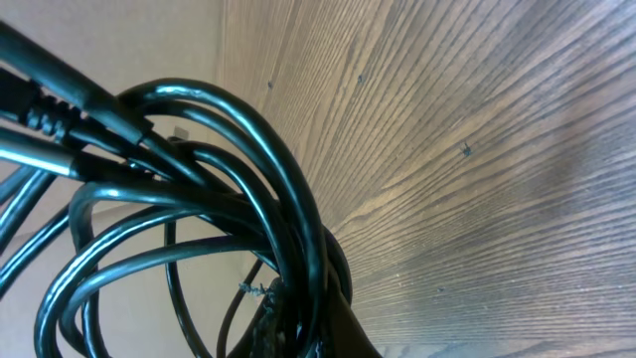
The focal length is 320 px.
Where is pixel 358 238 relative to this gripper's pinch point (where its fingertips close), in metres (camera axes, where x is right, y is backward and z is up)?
(0.052, -0.294, -0.038)

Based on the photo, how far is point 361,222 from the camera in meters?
0.374

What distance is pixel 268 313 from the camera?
0.232 ft

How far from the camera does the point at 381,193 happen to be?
329 mm

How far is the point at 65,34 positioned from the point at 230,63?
0.219 m

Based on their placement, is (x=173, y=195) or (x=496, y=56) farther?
(x=496, y=56)

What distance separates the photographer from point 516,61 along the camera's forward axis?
0.190 metres

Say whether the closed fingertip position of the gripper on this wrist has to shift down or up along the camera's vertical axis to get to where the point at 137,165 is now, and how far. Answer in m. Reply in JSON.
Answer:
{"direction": "up", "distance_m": 0.038}

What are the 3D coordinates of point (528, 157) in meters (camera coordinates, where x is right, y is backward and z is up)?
(0.134, -0.202, 0.012)

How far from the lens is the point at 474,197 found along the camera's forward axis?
9.55 inches

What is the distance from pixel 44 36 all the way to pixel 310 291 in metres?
0.519

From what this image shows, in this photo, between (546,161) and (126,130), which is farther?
(546,161)

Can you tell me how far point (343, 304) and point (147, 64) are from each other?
0.570m

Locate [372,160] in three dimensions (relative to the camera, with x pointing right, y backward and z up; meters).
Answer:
(0.057, -0.323, 0.017)

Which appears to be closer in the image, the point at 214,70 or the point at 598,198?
the point at 598,198

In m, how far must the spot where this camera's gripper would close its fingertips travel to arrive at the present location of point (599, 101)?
0.179

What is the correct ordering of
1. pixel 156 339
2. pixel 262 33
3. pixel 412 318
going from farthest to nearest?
pixel 156 339, pixel 262 33, pixel 412 318

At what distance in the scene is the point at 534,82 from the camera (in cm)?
18.6

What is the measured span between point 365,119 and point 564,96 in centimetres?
16.3

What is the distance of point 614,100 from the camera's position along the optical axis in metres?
0.161

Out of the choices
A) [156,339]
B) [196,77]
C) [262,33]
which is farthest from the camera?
[156,339]

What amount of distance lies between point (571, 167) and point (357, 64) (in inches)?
7.29

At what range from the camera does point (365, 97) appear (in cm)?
30.2

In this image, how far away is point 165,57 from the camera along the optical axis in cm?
52.8

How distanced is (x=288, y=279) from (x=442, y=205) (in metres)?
0.215

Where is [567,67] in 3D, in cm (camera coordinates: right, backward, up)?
(13.5, -17.1, 5.9)

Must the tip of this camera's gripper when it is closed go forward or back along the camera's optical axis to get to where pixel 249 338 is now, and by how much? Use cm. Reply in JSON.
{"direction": "back", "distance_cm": 3.3}
